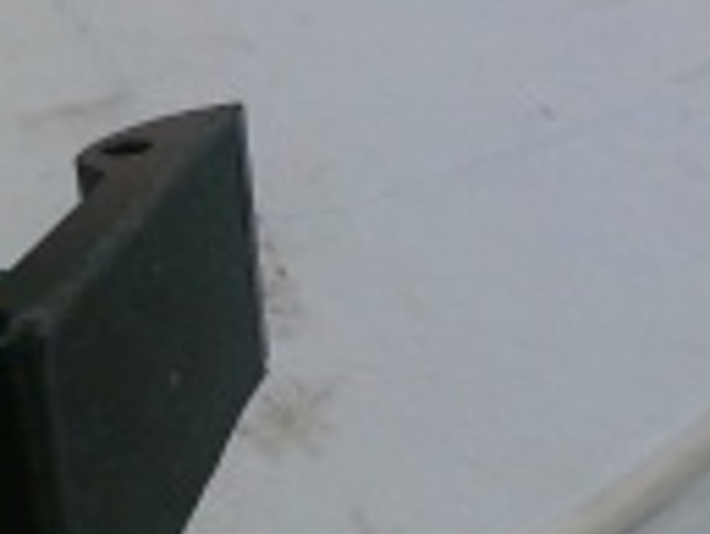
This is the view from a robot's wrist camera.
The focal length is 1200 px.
The distance between the lens and the surface at 465,476 is twenty-one centimetres.
Out of the surface at 426,520 and the surface at 96,19, closest to the camera is the surface at 426,520.
Between the surface at 327,338 and the surface at 195,261, the more distant from the lens is the surface at 327,338.
The range from the camera to the surface at 503,206 is twenty-seven centimetres.
The surface at 184,294 has a depth from the camera of nine centimetres.
The real-world distance between the surface at 96,19 and the surface at 426,520 is approximately twenty-two centimetres.
A straight line from the surface at 327,338 to the surface at 184,294 would be fifteen centimetres long.
